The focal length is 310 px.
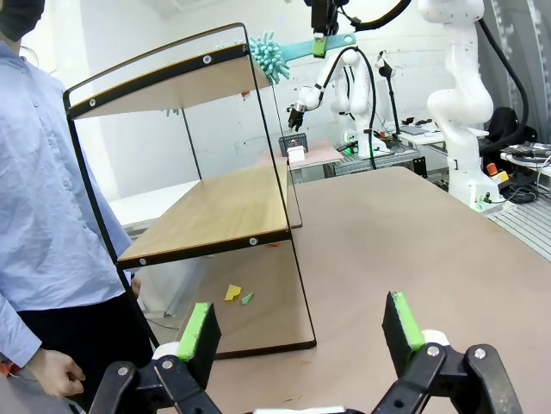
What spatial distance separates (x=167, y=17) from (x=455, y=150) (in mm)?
3441

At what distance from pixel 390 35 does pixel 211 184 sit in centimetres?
340.1

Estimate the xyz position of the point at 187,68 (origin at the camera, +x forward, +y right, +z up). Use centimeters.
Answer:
(25.6, -8.1, 13.0)

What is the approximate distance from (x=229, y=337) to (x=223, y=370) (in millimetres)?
63

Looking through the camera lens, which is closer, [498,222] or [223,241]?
[223,241]

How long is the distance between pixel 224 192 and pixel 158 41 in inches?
120.54

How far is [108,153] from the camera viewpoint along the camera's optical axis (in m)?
1.776

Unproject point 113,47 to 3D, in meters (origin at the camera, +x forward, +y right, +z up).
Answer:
(1.884, -1.216, 1.222)

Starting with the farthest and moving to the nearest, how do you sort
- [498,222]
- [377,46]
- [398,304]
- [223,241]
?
1. [377,46]
2. [498,222]
3. [223,241]
4. [398,304]

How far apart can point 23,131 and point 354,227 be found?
682 millimetres

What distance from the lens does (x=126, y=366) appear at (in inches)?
3.61

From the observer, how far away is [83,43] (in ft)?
5.006

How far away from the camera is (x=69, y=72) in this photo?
5.151 feet

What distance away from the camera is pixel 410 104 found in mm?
3251

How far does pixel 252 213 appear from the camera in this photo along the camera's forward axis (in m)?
0.373

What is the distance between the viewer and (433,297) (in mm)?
384

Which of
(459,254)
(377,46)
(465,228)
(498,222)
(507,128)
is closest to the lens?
(459,254)

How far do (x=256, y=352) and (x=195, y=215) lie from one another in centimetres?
20.0

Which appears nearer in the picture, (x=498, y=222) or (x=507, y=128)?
(x=498, y=222)

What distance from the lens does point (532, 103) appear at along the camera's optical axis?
2.342 m

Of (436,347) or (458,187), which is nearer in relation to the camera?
(436,347)

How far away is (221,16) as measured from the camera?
9.881ft

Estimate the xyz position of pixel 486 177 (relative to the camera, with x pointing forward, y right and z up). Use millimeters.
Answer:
(869, 700, 115)
